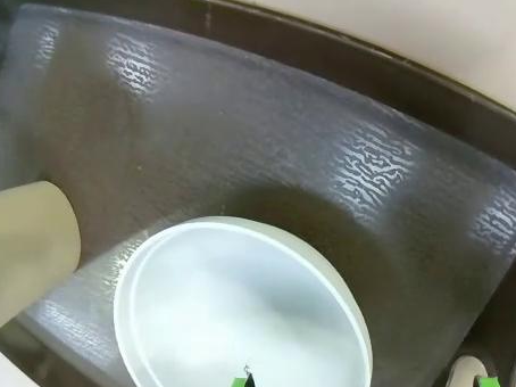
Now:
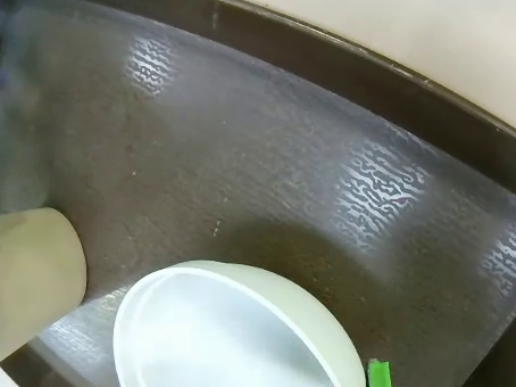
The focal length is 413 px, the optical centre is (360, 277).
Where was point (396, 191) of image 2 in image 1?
[386, 164]
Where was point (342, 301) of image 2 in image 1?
[343, 269]
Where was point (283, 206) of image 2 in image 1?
[282, 186]
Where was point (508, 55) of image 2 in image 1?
[480, 32]
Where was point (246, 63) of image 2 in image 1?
[238, 57]
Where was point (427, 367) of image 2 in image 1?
[427, 327]
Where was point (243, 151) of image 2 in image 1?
[242, 138]
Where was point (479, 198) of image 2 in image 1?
[462, 165]
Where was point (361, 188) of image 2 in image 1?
[354, 163]
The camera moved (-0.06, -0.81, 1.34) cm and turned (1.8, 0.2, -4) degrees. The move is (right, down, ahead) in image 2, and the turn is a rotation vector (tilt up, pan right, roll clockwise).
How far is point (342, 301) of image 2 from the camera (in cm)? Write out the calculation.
Same point in image 1: (343, 269)
Lens distortion: small
Without the rotation = (343, 269) rotated by (-1.8, -0.2, 4) degrees = (342, 281)
Shift in y = 281 - 301 = -20 px
Pixels from centre = 281 - 277 = 4 px
Depth = (focal length * move down - pixels from centre * move ahead) / shift = (413 * (-0.81) - 4 * 1.34) / (-20) = (-334.53 - 5.36) / (-20) = -339.89 / (-20) = 17.0 cm
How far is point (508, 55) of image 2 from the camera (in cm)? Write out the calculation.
Same point in image 1: (480, 32)
Lens distortion: too large to triangulate
Depth by eye ~ 13.6 cm
